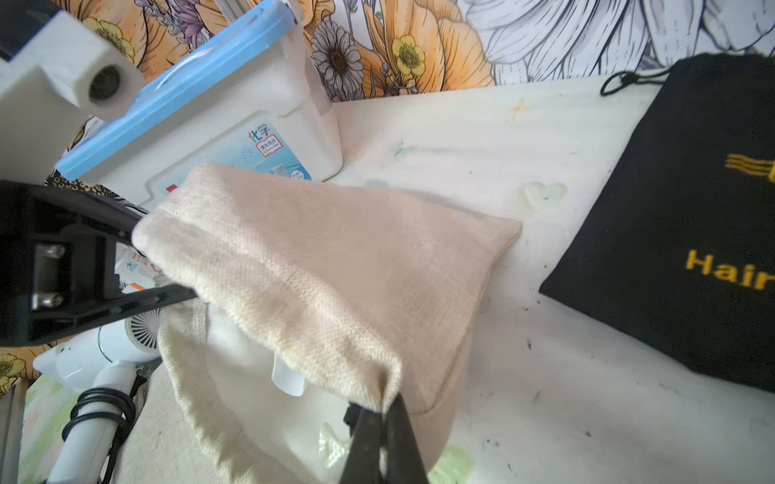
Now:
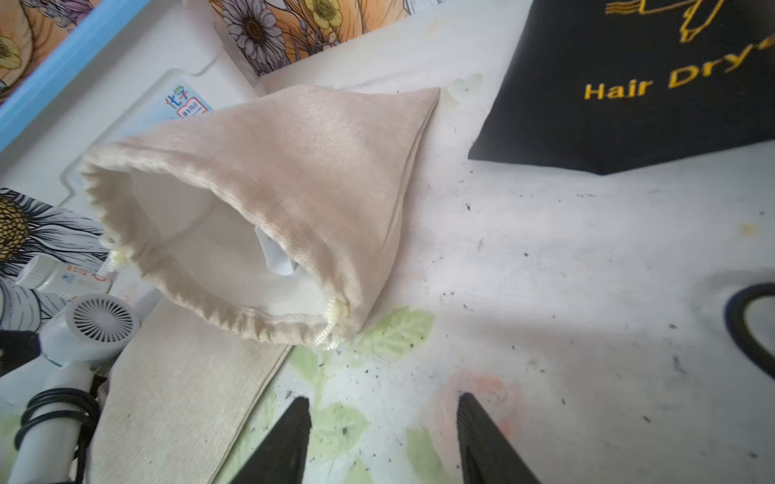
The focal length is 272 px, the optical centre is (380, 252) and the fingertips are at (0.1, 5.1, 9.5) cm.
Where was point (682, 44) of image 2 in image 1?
out of view
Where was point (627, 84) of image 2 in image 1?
[741, 268]
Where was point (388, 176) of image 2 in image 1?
[461, 300]
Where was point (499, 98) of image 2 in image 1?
[583, 231]
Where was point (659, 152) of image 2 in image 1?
[770, 376]
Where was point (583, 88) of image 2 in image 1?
[685, 253]
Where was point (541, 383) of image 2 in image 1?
out of view
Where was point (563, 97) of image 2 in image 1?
[660, 255]
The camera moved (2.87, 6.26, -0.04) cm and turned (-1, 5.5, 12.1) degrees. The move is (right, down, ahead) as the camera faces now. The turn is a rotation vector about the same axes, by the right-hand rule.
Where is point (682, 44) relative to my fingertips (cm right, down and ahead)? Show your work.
Same point in image 1: out of view, so can't triangulate
Depth ≈ 16.0 cm
Right of the camera ≈ 17.8 cm
Down from the camera ≈ -11.5 cm
Offset = (right, down, depth) − fingertips = (17.8, -11.5, 16.0) − (0.1, 5.1, 9.5) = (17.7, -16.6, 6.5) cm
Between the fingers? no
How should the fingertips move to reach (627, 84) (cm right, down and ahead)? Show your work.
Same point in image 1: (741, 268)
Lens distortion: small, but non-square pixels can throw off triangulation
Depth ≈ 16.8 cm
Right of the camera ≈ 15.3 cm
Down from the camera ≈ -9.7 cm
Offset = (right, down, depth) − fingertips = (15.3, -9.7, 16.8) − (0.1, 5.1, 9.5) = (15.2, -14.8, 7.3) cm
Between the fingers? no
